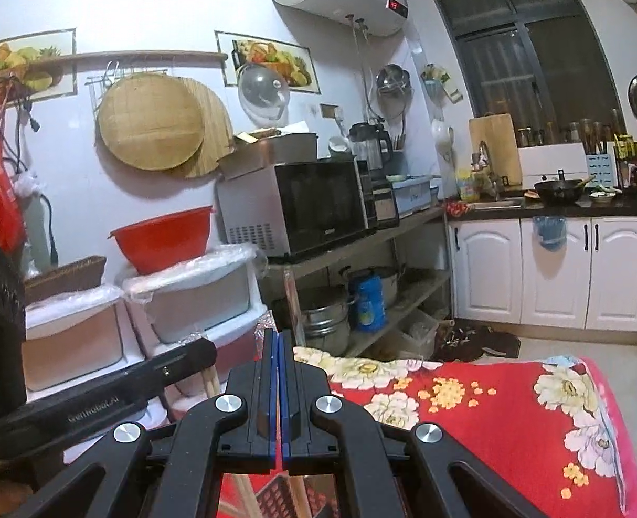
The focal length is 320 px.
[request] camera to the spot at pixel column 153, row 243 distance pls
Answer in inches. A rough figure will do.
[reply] 27 inches
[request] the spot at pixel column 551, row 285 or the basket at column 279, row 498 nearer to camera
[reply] the basket at column 279, row 498
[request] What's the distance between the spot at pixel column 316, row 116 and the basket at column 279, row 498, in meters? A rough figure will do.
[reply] 1.57 meters
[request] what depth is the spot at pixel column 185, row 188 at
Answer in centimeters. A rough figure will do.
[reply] 103 centimeters
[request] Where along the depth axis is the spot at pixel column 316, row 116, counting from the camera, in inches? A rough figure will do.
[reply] 60 inches
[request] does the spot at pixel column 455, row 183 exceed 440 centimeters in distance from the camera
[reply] no
